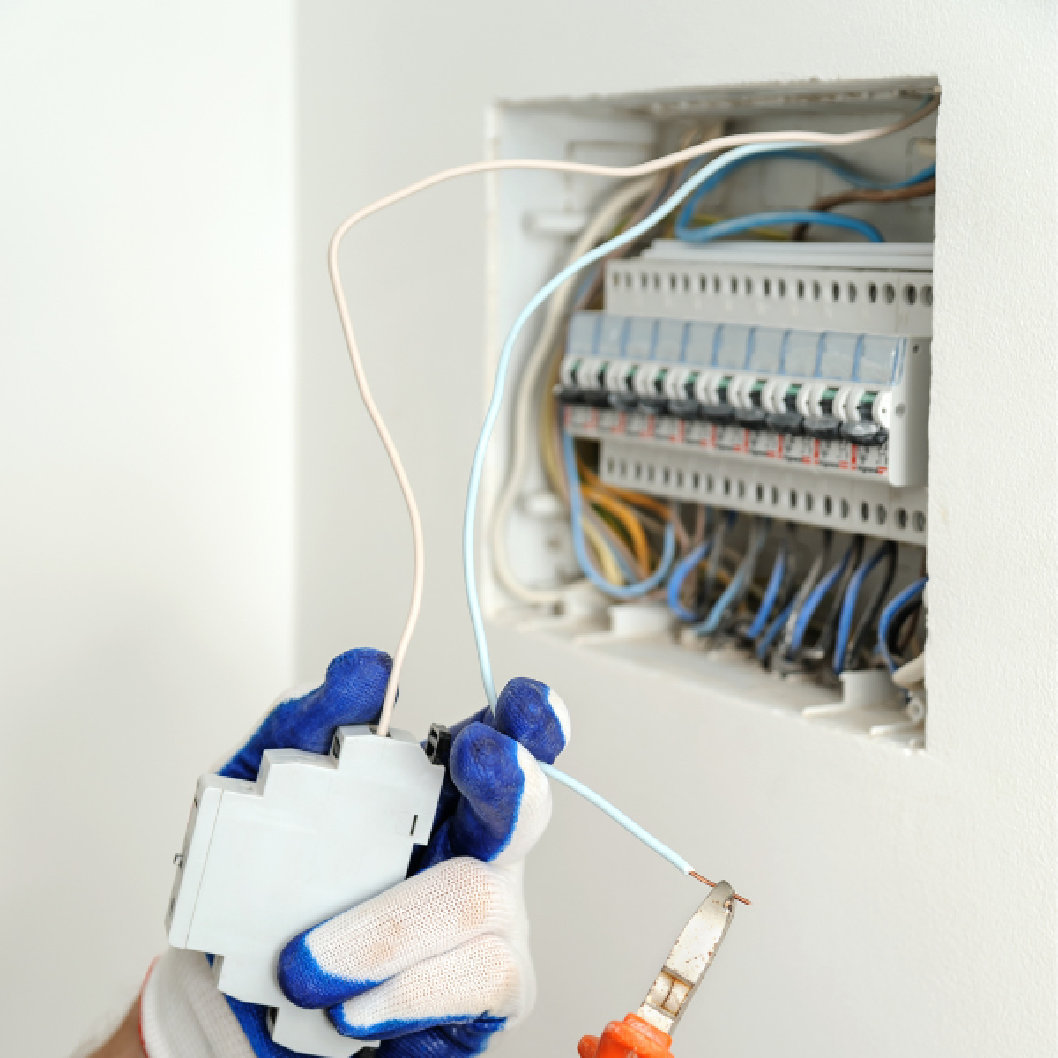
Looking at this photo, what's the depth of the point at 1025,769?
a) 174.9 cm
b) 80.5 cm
b
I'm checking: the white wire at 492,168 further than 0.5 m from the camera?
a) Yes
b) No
a
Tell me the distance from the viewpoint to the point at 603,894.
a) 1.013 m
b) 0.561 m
a
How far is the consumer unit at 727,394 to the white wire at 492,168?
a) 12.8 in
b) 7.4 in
b
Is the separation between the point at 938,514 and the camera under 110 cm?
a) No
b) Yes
b
